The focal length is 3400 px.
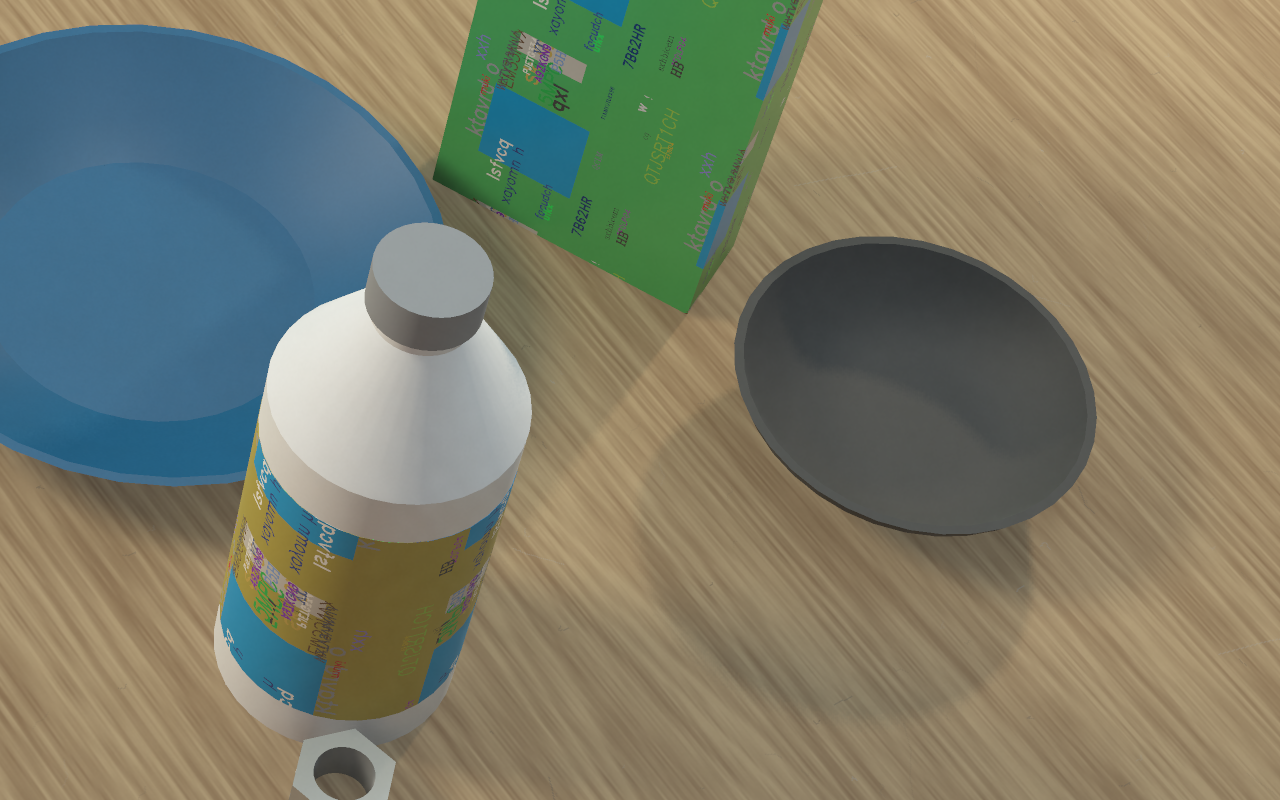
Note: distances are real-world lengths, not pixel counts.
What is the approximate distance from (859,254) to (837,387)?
0.044 m

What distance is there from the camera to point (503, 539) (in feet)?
3.256

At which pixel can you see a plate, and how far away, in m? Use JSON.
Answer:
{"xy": [172, 240], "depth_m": 1.029}

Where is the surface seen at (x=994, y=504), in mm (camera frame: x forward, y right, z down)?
(1027, 107, 32)

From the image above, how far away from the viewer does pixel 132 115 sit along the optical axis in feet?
3.437

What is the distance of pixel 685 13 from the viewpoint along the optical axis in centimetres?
97.4

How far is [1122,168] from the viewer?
114.1 cm

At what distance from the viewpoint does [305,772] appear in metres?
0.914

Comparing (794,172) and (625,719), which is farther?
(794,172)

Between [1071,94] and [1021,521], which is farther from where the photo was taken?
[1071,94]

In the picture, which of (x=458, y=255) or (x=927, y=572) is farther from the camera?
(x=927, y=572)

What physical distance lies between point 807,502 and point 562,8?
16.5 cm

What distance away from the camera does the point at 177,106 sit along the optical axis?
1.051m

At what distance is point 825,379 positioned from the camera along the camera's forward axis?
105.1cm

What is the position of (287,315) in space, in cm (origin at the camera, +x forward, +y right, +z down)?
(102.1, -10.6, -2.5)

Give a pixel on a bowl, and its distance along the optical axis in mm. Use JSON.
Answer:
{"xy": [914, 386], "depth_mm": 1057}

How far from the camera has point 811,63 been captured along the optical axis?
1.140 meters

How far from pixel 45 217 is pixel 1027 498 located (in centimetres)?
30.7

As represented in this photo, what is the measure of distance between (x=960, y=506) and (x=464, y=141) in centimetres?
19.0
